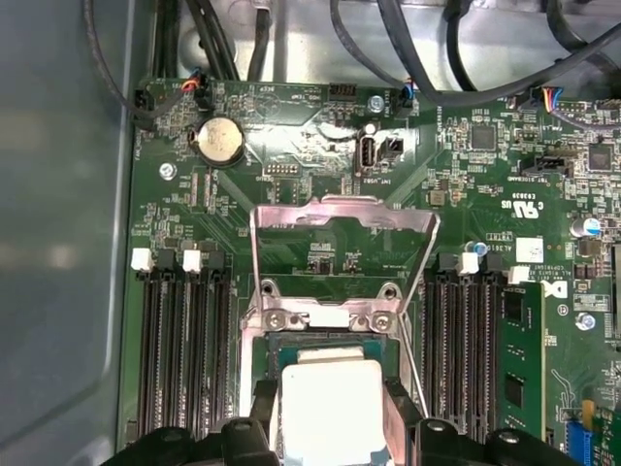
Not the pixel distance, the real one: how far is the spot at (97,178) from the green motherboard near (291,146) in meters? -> Approximately 0.082 m.
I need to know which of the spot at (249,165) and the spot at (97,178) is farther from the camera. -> The spot at (249,165).
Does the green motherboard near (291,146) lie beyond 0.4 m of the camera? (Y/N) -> N.
